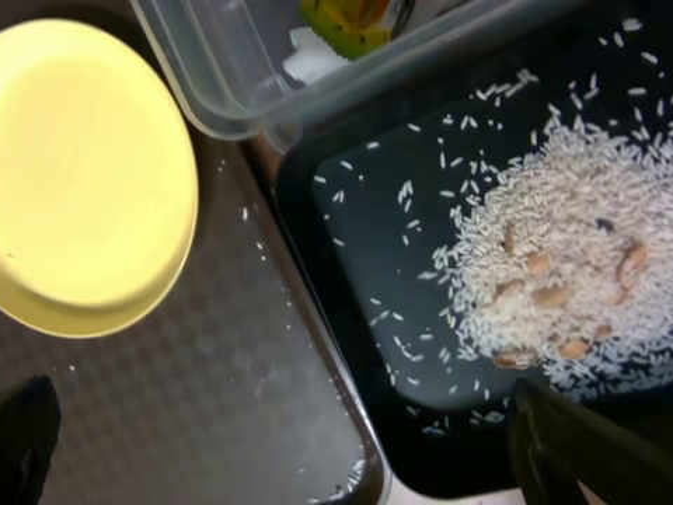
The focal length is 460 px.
fingertip move to the rice near (x=593, y=180) ... 0.147 m to the right, 0.014 m up, 0.134 m forward.
remaining stroke from the fingertips to the yellow plate near (x=63, y=163) ... 0.208 m.
the black tray near (x=453, y=465) range from camera ... 0.246 m.
the black tray near (x=453, y=465) lateral offset from jaws ... 0.096 m to the right.
the yellow plate near (x=63, y=163) in-plane fingertip correction ... 0.135 m to the left, 0.003 m up.
